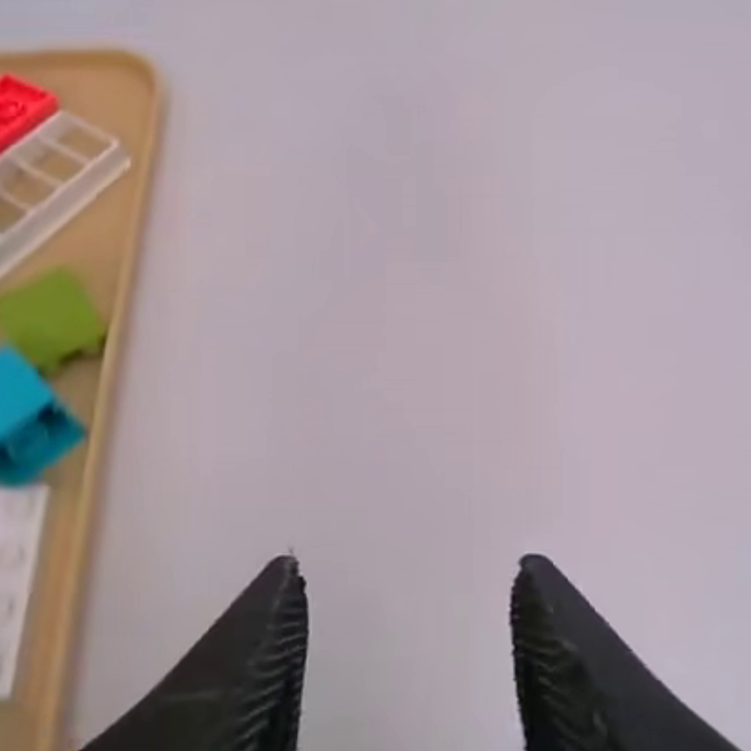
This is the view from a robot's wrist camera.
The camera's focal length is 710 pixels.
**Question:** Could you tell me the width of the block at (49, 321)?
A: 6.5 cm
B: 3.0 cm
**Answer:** B

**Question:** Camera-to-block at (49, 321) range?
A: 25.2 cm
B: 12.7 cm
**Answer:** A

